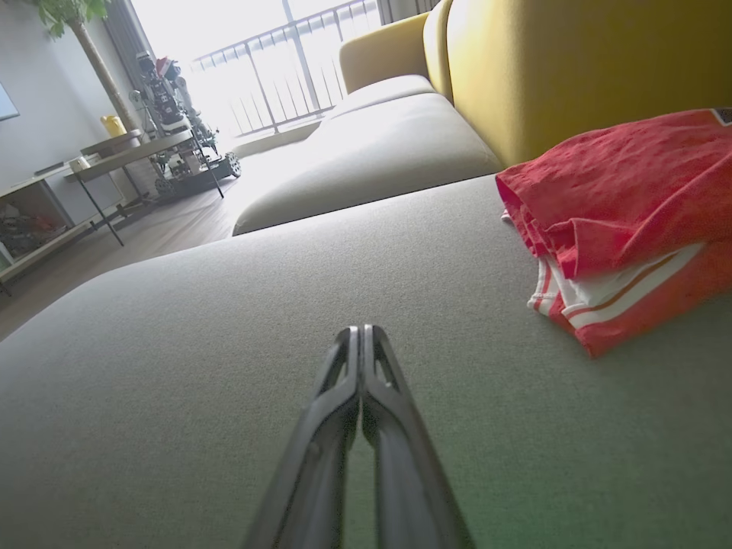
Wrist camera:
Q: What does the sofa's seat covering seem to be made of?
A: Woven fabric
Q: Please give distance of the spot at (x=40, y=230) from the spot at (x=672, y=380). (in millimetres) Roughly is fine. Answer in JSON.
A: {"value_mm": 2956}
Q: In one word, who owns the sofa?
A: Unknown
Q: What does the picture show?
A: A gripper points across a grey and yellow sofa with folded red and white clothing on it, in a bright room with a table, a plant and a balcony railing in the background.
